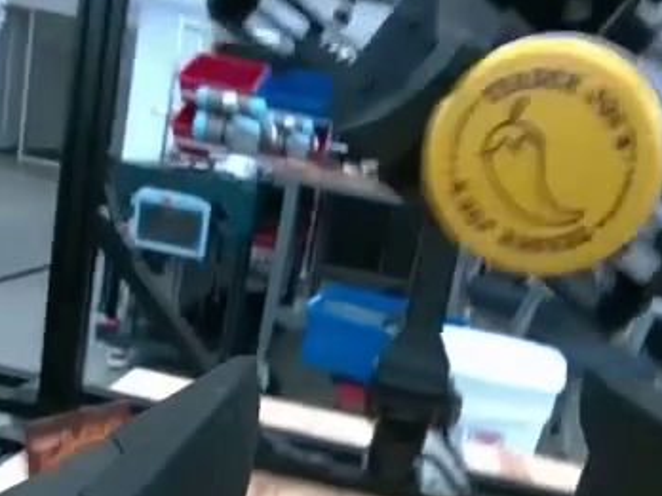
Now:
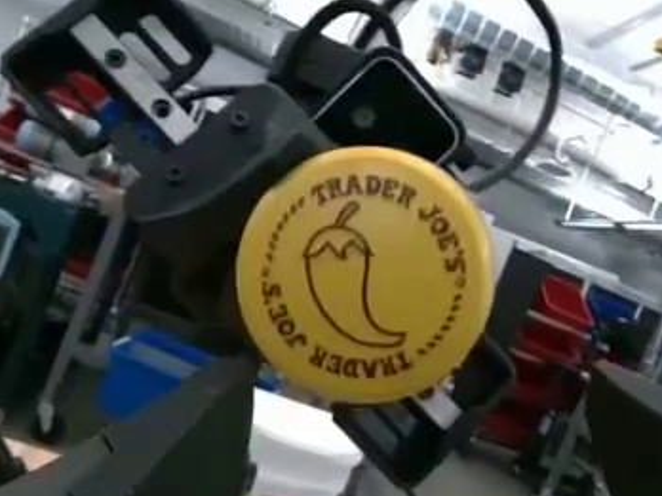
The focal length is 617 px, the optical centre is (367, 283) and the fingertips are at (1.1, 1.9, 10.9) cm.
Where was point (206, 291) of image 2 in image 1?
[407, 182]
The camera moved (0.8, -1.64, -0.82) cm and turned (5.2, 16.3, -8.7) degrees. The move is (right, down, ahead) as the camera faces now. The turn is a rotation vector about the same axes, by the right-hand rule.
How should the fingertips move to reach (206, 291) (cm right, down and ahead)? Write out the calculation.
Match in image 1: (407, 182)
Lens distortion: small
With the camera's turn undone = (407, 182) rotated by (-5.2, -16.3, 8.7) degrees = (241, 231)
Shift in y = 231 - 291 = -60 px
Pixels from centre = 231 - 283 = -52 px
Depth = (focal length × move down - pixels from centre × move ahead) / shift = (617 × (-1.64) - (-52) × (-0.82)) / (-60) = (-1011.88 - 42.64) / (-60) = -1054.52 / (-60) = 17.6 cm
Right of the camera = (x - centre x) × depth / focal length = (206 - 367) × 17.6 / 617 = -4.6 cm
Down from the camera = (y - centre y) × depth / focal length = (291 - 283) × 17.6 / 617 = 0.2 cm
From the fingertips = (right, down, depth) - fingertips = (-4.6, 0.2, 17.6) - (1.1, 1.9, 10.9) = (-5.7, -1.7, 6.7) cm
Would the fingertips close on that exact spot? no
